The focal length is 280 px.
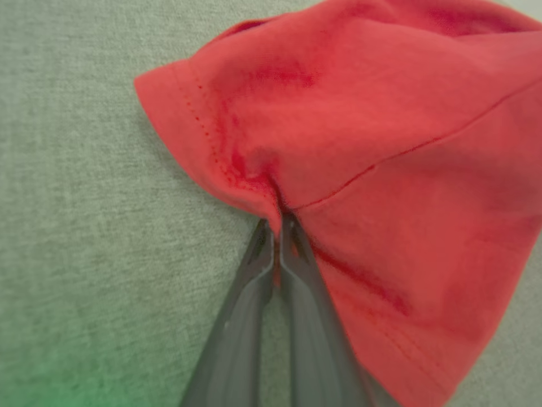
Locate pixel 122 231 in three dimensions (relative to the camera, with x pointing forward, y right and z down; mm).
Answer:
(79, -43, 8)

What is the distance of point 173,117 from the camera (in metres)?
0.086

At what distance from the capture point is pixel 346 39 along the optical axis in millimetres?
98

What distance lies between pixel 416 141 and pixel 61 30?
12.4 cm

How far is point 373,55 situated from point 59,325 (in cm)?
12.1

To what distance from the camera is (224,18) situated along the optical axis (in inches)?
4.77

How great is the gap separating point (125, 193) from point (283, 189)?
0.049m

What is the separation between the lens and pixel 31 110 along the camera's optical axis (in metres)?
0.082

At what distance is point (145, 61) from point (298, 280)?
0.094 metres

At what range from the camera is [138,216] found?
82 millimetres

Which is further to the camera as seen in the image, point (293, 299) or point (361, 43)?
point (361, 43)

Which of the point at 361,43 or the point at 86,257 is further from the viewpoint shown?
the point at 361,43

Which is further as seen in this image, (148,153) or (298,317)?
(148,153)

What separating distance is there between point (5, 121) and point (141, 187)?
44 mm

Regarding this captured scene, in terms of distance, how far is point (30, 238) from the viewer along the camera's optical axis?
0.234ft

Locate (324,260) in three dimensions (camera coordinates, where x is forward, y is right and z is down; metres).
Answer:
(0.093, 0.019, 0.020)

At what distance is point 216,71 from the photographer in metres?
0.088

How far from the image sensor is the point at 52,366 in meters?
0.065

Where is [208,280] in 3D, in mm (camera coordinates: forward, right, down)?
(82, -19, 23)

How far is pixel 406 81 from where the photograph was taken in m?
0.083

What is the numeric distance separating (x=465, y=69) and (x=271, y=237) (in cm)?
7.5
